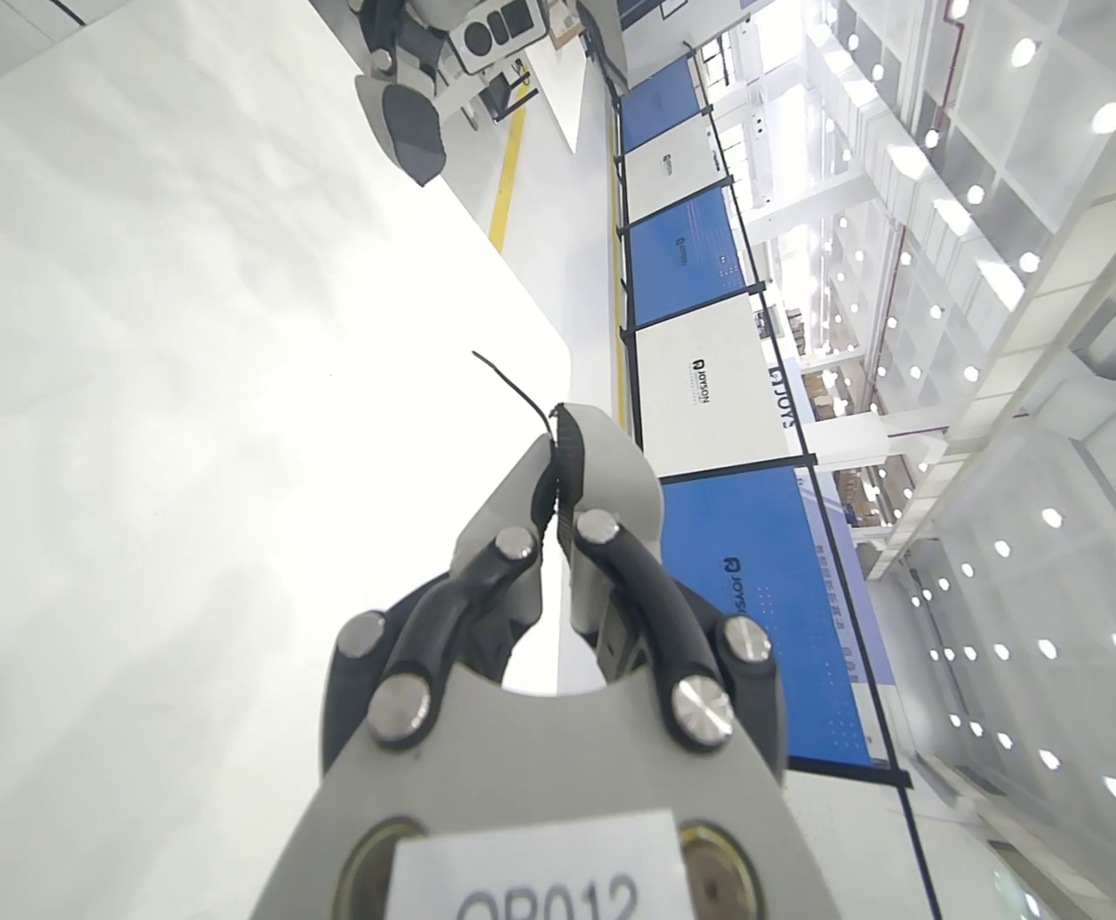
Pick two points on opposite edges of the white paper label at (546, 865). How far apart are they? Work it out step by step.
Actual size: about 3.2 cm
Opposite edges: (393, 865), (683, 865)
Size in pixels = 683 - 393 = 290 px
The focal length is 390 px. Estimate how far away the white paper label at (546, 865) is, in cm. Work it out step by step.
Depth = focal length * actual size / size in pixels = 390 * 3.2 / 290 = 4.3 cm
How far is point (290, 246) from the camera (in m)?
0.294
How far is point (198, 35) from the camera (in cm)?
26.5
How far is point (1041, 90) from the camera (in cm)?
250.8
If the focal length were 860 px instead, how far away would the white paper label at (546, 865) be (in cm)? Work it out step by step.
Depth = focal length * actual size / size in pixels = 860 * 3.2 / 290 = 9.5 cm
